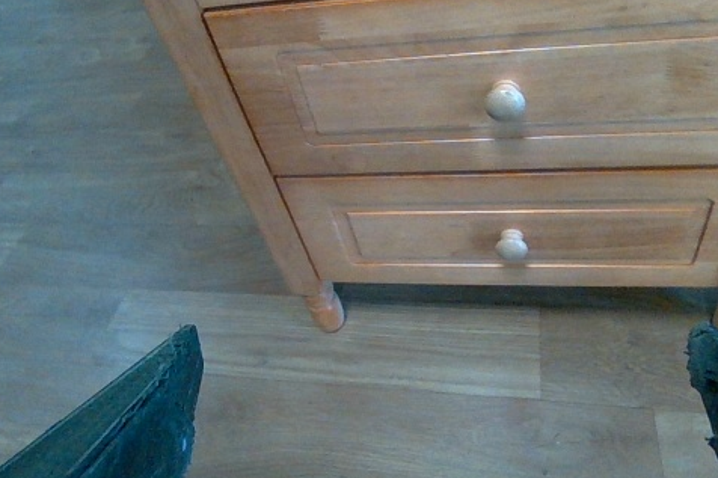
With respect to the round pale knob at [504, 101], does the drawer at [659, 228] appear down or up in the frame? down
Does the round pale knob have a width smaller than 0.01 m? no
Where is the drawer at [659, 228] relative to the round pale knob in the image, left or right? right
